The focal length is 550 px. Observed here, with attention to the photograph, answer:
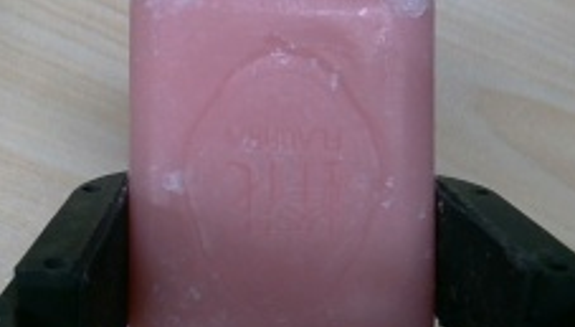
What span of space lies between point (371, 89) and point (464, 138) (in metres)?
0.094

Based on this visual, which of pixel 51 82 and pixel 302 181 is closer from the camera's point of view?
pixel 302 181

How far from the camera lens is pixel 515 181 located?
0.169 m

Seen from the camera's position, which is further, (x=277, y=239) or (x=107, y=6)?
(x=107, y=6)

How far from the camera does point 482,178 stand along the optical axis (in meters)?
0.168

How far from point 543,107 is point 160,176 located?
0.131 meters

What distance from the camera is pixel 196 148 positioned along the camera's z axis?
7.9 cm

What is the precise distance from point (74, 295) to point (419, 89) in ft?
0.183

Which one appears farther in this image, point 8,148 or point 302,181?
point 8,148

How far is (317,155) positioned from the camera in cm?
8.1

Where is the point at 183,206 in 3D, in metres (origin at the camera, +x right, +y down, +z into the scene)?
(-0.015, 0.006, 0.079)

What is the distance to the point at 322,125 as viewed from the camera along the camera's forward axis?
8.1cm

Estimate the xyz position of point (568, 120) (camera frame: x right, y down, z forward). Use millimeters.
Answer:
(82, -12, 170)

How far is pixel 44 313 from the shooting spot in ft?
0.212

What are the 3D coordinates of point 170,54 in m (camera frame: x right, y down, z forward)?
(-0.017, -0.016, 0.079)

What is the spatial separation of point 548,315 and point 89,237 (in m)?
0.060

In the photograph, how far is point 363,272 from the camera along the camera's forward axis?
0.269 feet

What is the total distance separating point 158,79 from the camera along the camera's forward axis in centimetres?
7.9

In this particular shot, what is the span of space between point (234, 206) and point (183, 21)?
0.028m

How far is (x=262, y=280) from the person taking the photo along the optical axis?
0.264 ft

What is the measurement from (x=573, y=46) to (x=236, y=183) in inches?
5.23
